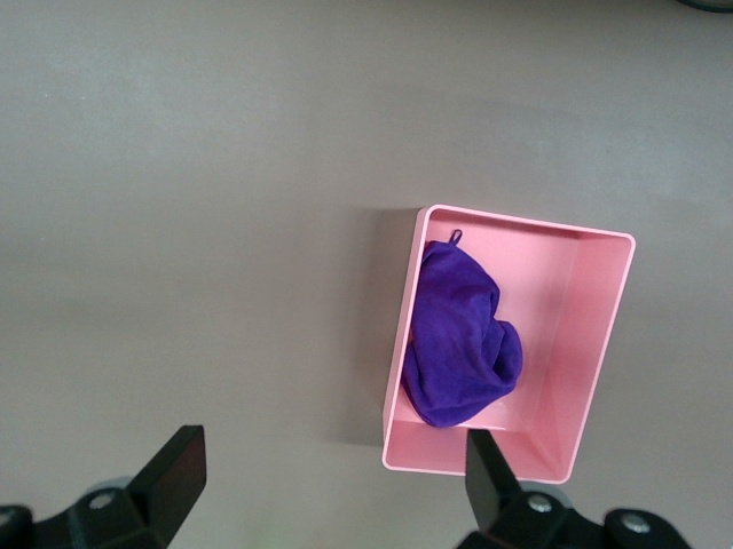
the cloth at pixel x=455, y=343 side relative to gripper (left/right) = right
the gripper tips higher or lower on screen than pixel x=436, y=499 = higher
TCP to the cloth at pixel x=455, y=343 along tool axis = 15.8in
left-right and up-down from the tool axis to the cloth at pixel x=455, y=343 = right: 4.9in / down: 2.9in
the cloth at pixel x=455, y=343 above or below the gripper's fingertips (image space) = above
